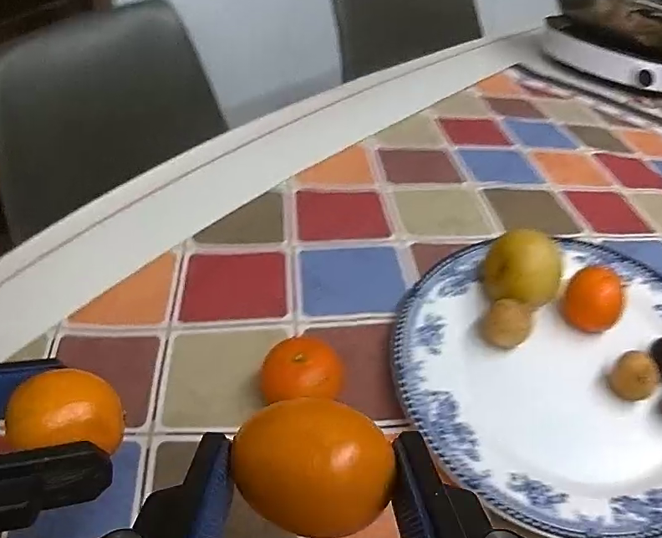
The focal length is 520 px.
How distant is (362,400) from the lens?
256 millimetres

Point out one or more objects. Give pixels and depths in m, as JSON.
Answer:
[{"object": "yellow pear", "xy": [523, 265], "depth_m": 0.277}, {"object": "blue-rimmed plate", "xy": [547, 468], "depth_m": 0.215}]

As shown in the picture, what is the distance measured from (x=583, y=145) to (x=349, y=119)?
0.25m

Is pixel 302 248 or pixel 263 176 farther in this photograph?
pixel 263 176

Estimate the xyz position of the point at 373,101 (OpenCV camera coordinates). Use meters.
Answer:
(0.049, -0.191, 0.567)

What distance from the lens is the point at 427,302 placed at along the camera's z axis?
0.29 m

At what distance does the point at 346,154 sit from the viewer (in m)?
0.46

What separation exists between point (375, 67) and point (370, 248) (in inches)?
23.45

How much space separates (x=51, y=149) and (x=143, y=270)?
49.8 cm

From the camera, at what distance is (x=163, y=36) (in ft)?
2.51

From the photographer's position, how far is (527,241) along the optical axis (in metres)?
0.28

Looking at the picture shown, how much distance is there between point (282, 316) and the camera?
304mm

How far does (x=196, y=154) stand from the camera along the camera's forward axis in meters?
0.47

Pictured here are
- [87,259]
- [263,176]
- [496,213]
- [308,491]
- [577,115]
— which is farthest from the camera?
[577,115]

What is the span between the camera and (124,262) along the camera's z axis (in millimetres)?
349

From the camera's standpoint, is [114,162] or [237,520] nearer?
[237,520]

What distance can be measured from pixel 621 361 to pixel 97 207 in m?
0.41

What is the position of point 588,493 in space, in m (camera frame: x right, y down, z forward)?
(0.120, 0.100, 0.200)
